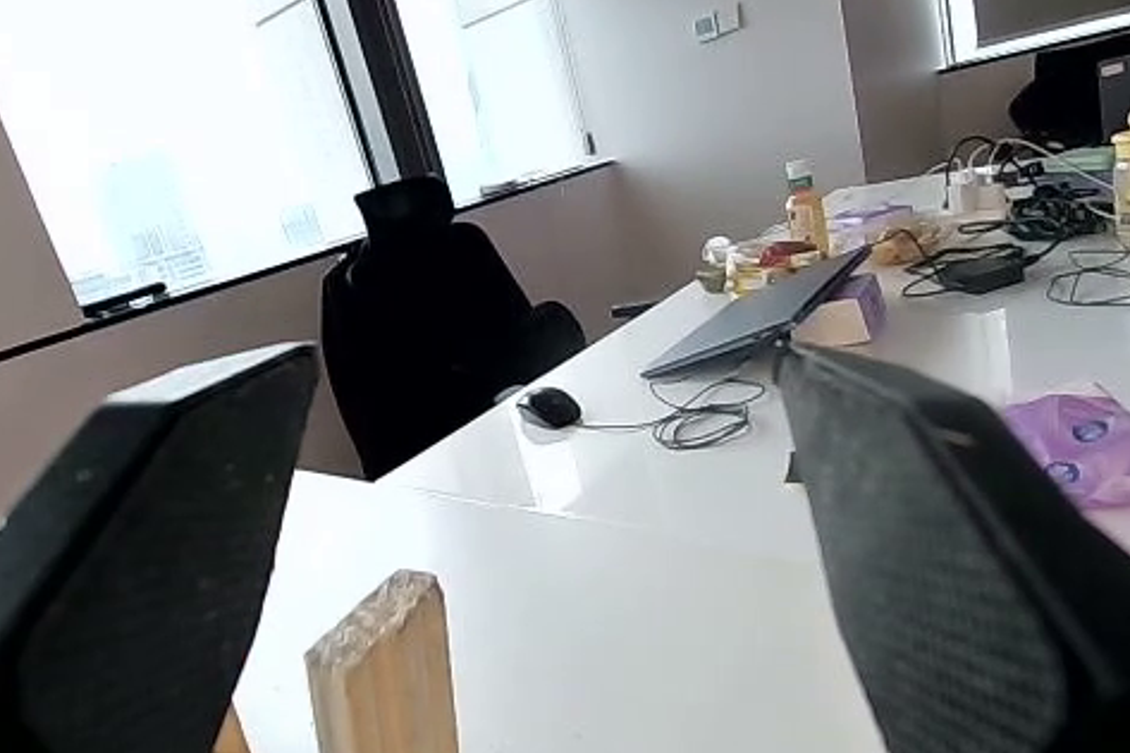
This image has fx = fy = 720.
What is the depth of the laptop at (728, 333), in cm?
94.6
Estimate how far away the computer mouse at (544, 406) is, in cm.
95.2
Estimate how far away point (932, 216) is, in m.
1.232
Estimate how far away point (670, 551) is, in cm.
58.4
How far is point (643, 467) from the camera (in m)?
0.737
